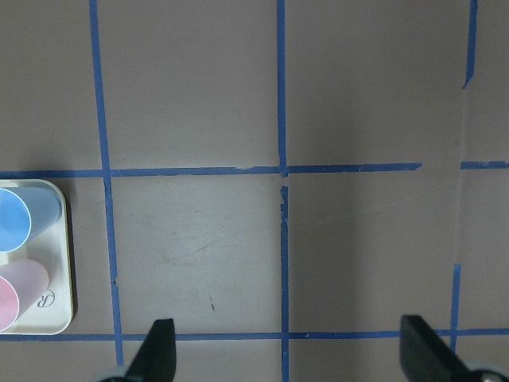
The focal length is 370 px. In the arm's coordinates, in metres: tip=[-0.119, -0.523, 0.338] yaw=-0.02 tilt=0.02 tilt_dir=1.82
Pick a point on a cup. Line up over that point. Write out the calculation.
Cup: at (29, 208)
Where the gripper would land: (268, 209)
Offset right in the picture ≈ -0.277 m
Offset up in the picture ≈ 0.018 m
Picture right, in the arm's axes = (cos(yaw), sin(yaw)) = (cos(-0.02), sin(-0.02)) = (1.000, -0.020)
Picture up, in the arm's axes = (-sin(yaw), cos(yaw)) = (0.020, 1.000)
Move = offset right · picture right + offset up · picture up = -0.277 · (1.000, -0.020) + 0.018 · (0.020, 1.000) = (-0.277, 0.024) m
New position = tip + move = (-0.119, -0.523) + (-0.277, 0.024) = (-0.396, -0.499) m
Distance to move = √((-0.277)² + 0.024²) = 0.278 m
Lined up already (within 0.02 m)? 0.278 ≥ 0.02, so no
